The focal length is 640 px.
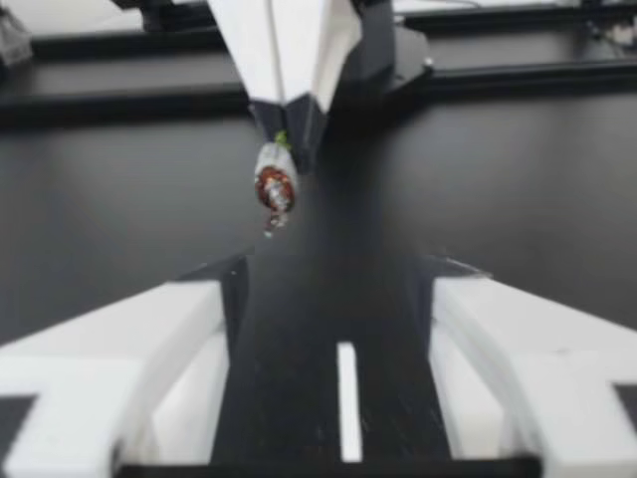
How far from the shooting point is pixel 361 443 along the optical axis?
0.357 m

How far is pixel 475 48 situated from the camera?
735mm

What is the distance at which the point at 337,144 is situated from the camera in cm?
60.0

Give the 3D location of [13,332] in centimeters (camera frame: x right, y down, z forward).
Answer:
(-22.9, 6.8, 44.6)

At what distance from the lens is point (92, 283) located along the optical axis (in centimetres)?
47.9

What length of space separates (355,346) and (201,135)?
1.032 feet

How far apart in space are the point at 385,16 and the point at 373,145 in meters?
0.141

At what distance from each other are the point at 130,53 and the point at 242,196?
36.2cm

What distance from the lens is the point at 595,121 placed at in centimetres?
59.7

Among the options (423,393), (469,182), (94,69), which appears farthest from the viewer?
(94,69)

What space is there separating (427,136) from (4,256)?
14.94 inches

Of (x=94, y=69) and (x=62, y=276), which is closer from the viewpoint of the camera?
(x=62, y=276)

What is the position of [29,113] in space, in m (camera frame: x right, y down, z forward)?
(-0.331, -0.132, 0.680)

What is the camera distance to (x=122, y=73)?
0.754m

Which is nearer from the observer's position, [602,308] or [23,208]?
[602,308]

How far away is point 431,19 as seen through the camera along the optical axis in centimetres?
78.2

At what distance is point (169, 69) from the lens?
0.754 meters

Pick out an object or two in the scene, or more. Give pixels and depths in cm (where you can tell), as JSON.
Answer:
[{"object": "strip", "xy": [344, 397], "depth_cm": 38.2}, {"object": "candy", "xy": [275, 185]}]
